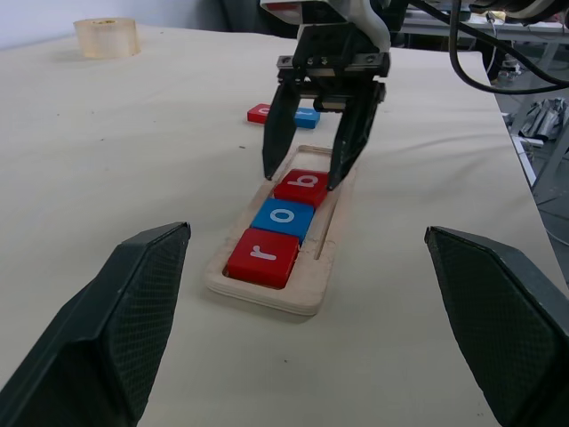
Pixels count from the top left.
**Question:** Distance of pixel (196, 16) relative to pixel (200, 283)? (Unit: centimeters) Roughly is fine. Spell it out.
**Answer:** One hundred thirteen centimetres

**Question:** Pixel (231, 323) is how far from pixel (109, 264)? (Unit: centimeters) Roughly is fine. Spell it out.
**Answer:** Nine centimetres

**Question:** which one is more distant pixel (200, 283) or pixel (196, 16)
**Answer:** Pixel (196, 16)

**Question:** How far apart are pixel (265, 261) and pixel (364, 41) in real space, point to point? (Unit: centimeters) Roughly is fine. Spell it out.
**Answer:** Fourteen centimetres

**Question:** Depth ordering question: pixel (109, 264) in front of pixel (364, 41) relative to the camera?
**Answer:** Yes

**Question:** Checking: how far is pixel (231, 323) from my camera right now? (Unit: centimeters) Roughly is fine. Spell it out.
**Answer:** Fifteen centimetres

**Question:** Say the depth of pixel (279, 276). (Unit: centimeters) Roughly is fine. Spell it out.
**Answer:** Sixteen centimetres

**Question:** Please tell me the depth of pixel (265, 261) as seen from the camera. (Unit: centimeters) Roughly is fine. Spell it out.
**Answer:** Sixteen centimetres

